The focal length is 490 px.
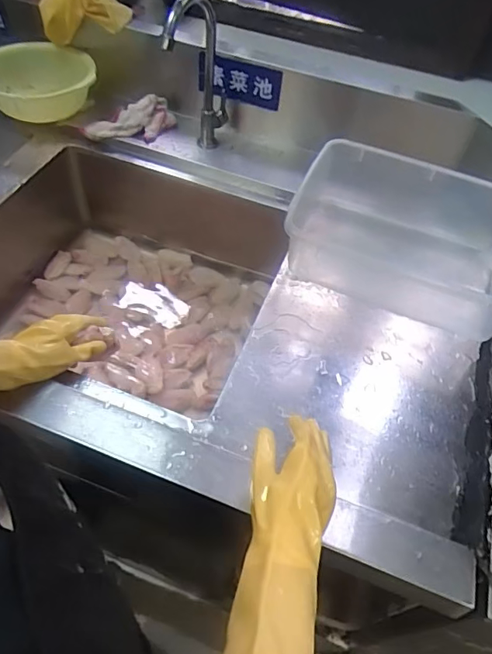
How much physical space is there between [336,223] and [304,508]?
1.811 feet

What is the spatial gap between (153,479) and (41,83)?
35.18 inches

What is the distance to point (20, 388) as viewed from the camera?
60.3 cm

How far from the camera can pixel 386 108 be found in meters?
0.877

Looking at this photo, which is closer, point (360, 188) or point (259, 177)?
point (360, 188)

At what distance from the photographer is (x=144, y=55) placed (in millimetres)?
998

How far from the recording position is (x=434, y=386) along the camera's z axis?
0.710 m

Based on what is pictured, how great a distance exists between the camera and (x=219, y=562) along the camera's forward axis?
1.257 m

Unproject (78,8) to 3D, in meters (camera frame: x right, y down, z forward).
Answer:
(-0.352, -0.672, 1.021)

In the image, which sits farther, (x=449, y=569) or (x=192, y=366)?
(x=192, y=366)

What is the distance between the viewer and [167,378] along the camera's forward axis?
0.914 m

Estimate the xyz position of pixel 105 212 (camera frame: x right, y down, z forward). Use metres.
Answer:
(-0.331, -0.271, 1.158)

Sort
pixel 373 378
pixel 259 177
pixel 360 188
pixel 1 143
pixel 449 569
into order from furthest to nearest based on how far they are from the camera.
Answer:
pixel 1 143 > pixel 259 177 > pixel 360 188 > pixel 373 378 > pixel 449 569

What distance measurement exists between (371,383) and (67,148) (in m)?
0.777

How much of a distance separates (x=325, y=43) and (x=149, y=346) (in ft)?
2.589

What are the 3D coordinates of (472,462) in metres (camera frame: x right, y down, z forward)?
(0.290, 0.173, 0.636)

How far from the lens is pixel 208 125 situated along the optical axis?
978 mm

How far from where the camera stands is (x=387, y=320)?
0.779 metres

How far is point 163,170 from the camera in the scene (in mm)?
974

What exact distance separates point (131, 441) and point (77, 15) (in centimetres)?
94.8

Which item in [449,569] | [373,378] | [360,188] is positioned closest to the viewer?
[449,569]

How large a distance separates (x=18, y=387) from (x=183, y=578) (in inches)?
34.09

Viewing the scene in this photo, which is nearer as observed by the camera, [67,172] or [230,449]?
[230,449]
